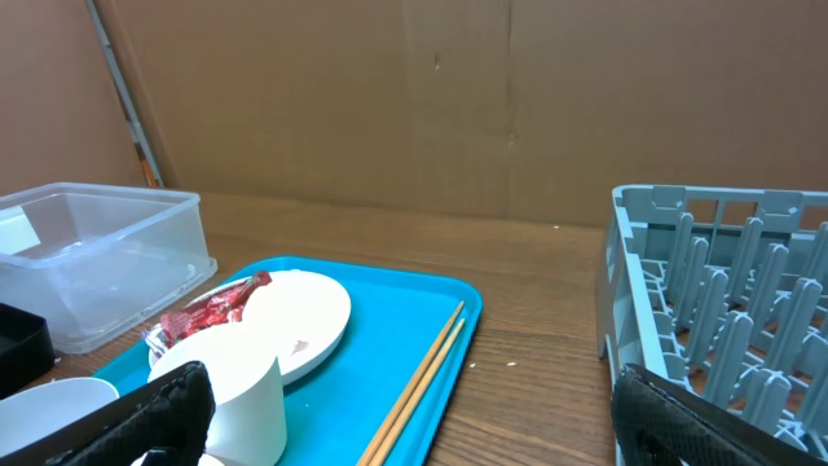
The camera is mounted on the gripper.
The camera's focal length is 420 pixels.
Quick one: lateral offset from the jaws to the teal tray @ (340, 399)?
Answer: Estimate: 2.2in left.
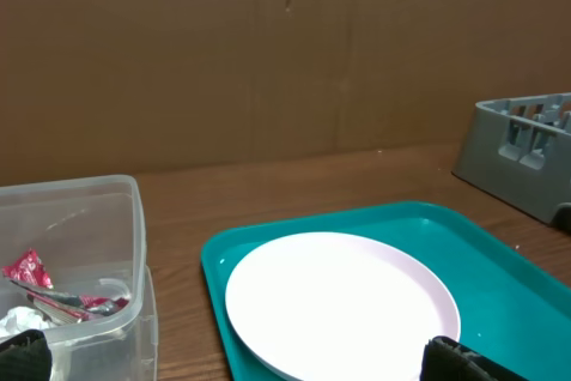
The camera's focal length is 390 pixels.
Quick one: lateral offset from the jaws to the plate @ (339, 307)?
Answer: Estimate: 3.5in right.
